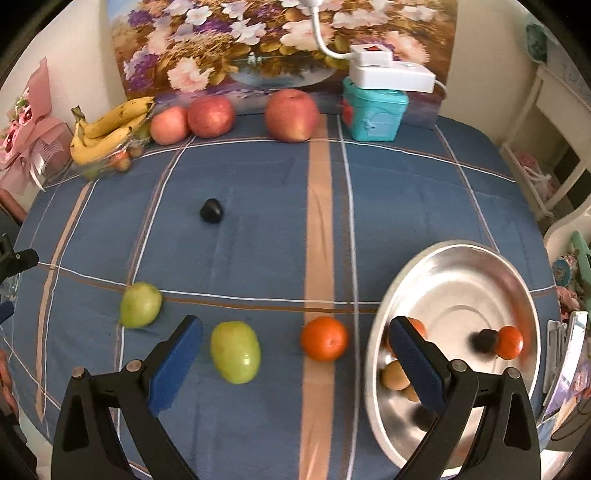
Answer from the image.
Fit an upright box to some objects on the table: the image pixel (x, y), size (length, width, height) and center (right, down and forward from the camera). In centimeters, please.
green fruit: [141, 303], [5.0, 3.4, 3.1], [-14.7, 6.4, 17.5] cm

